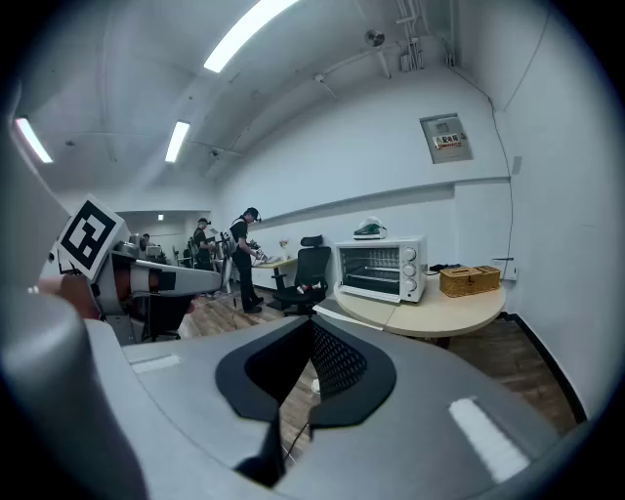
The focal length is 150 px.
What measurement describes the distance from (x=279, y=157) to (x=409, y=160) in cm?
191.5

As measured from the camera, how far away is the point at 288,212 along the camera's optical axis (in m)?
2.212

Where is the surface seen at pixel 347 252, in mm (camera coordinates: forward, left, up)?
(808, -190, -39)

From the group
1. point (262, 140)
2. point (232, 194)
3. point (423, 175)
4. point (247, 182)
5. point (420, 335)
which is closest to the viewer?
point (420, 335)

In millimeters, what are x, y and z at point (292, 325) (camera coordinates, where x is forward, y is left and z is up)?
(90, 14, -53)

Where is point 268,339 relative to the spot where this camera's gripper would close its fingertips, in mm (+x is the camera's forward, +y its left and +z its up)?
(-35, 18, 2)

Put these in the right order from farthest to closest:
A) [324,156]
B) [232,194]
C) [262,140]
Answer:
[232,194] > [262,140] > [324,156]

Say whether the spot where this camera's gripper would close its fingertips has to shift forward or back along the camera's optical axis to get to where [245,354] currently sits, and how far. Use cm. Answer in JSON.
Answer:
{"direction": "back", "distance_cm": 5.0}

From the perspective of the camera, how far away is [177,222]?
322.2 centimetres

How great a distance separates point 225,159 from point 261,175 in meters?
1.323

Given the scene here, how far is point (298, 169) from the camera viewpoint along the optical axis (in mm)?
2029

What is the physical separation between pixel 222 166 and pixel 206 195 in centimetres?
96.1

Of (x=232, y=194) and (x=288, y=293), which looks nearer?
(x=288, y=293)

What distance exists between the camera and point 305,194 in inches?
78.95

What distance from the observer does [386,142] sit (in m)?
1.324

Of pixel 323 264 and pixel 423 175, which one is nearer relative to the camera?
pixel 423 175

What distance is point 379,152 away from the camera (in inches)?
54.57

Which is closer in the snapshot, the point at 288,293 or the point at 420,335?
the point at 420,335

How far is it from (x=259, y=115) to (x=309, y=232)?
210.9 cm

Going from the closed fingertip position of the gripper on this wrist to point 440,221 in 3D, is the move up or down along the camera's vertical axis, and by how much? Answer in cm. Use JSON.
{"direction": "up", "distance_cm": 30.2}

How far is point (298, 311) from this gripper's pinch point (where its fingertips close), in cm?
166.9

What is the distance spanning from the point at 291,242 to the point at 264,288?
4.328 ft

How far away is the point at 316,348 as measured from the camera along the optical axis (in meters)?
0.093

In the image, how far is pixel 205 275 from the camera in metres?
0.139

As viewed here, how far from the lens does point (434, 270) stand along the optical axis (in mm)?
824

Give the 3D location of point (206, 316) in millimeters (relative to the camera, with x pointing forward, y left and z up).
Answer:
(1924, 1698, -1142)

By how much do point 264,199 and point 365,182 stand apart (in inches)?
69.91
